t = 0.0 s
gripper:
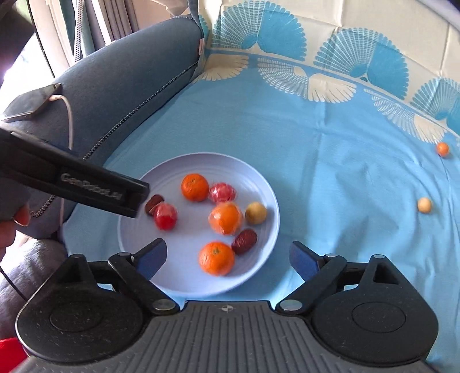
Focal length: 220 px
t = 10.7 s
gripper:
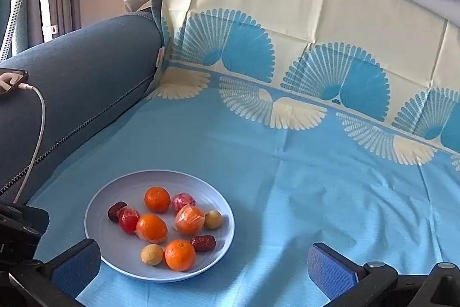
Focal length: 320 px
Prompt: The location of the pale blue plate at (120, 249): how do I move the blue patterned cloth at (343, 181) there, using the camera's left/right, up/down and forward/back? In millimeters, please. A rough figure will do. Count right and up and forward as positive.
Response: [-361, -79, -156]

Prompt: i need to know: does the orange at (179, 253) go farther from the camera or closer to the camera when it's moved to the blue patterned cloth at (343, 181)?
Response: farther

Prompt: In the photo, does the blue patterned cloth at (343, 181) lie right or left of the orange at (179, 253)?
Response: right

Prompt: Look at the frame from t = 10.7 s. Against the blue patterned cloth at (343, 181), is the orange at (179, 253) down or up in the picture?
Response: down

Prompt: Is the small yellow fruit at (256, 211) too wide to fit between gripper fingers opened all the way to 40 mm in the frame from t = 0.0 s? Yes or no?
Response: No

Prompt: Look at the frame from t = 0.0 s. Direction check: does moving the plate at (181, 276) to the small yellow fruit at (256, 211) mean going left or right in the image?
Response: right

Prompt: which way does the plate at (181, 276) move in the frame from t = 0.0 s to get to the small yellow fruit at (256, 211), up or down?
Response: up

